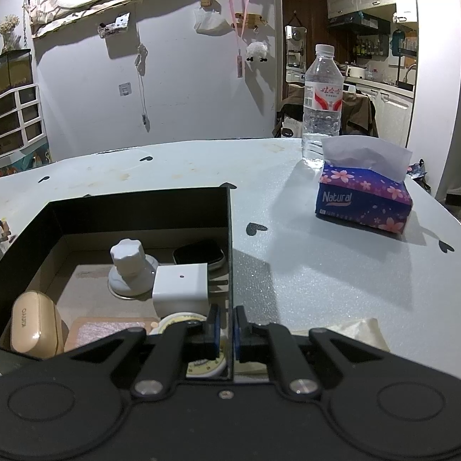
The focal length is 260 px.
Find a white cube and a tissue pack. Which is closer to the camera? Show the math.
White cube: pixel (180, 285), depth ≈ 19.1 cm
Tissue pack: pixel (361, 195), depth ≈ 26.7 cm
Comparison: 19.1 < 26.7
Closer to the camera: white cube
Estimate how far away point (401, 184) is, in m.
0.267
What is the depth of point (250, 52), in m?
0.848
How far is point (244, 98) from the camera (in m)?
1.007
